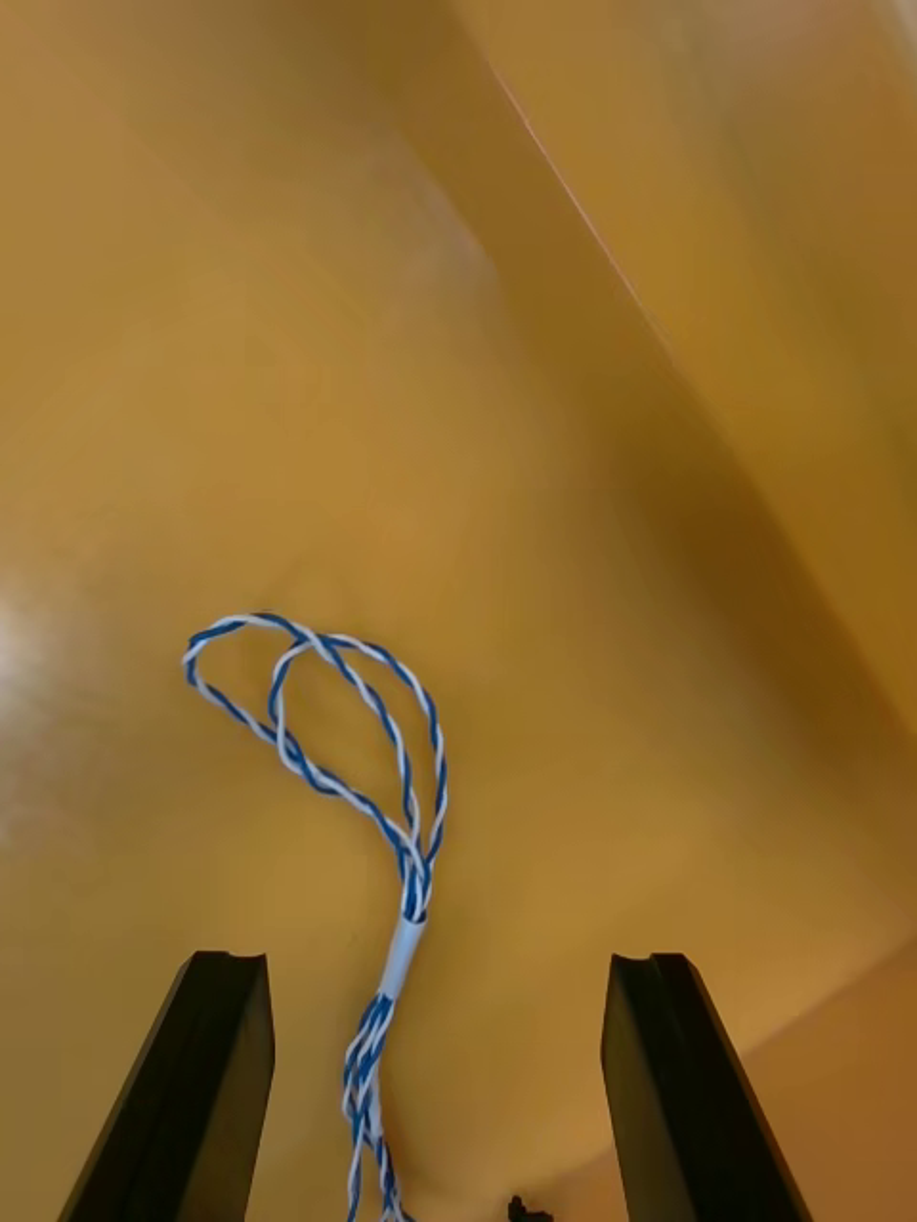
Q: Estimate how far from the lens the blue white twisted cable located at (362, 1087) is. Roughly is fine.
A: ~16 centimetres
